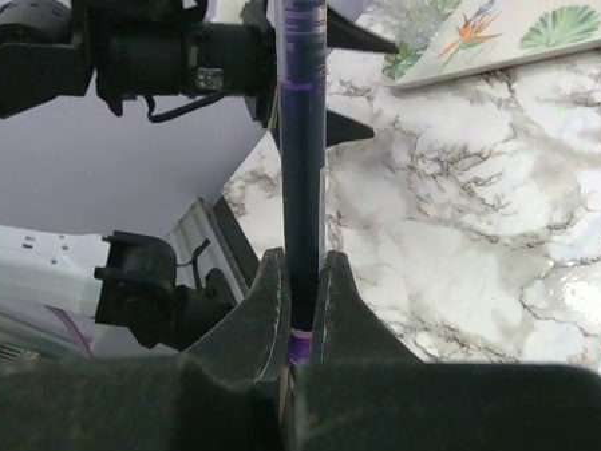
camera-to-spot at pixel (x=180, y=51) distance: 14.5 in
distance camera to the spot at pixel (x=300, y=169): 4.4 in
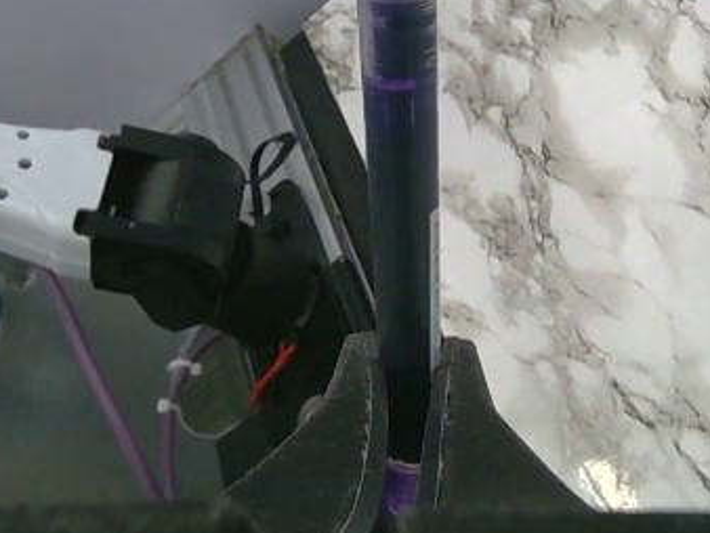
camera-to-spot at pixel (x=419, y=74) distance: 4.0 in
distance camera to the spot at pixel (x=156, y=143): 16.9 in
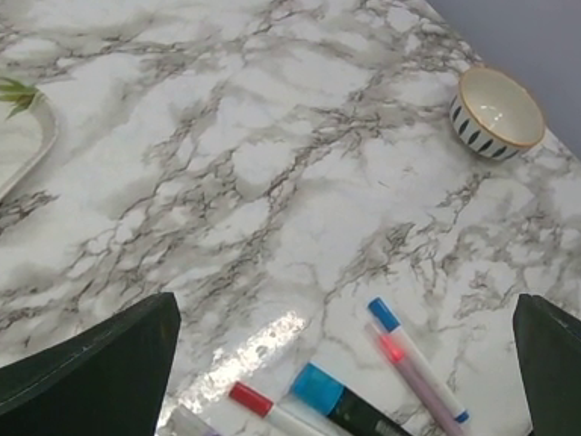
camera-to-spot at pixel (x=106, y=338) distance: 4.6 in
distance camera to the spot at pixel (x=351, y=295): 19.6 in
